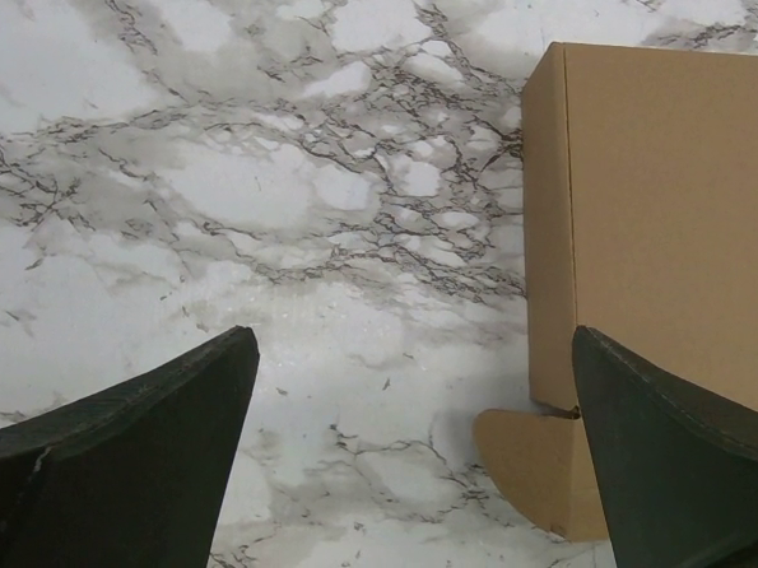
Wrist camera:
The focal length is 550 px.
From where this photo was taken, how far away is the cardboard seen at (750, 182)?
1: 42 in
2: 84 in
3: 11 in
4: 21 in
3: 11 in
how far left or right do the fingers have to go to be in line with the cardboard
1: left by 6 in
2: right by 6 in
2: right by 6 in
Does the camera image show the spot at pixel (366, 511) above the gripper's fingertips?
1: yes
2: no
2: no
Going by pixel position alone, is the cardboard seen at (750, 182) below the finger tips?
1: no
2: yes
1: no
